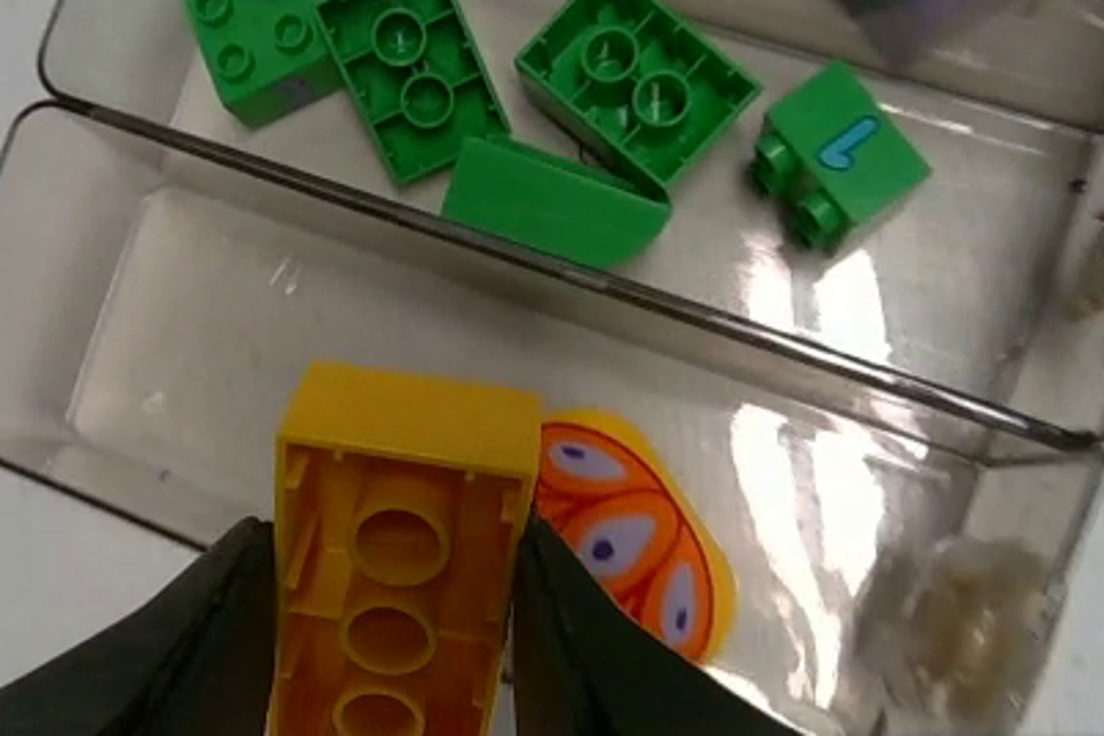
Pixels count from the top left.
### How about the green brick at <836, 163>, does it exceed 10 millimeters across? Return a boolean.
true

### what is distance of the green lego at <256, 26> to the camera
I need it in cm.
around 26.5 centimeters

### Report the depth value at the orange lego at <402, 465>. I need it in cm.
around 13.6 centimeters

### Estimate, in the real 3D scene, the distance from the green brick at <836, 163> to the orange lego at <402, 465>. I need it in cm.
around 13.8 centimeters

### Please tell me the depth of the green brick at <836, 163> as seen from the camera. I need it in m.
around 0.225 meters

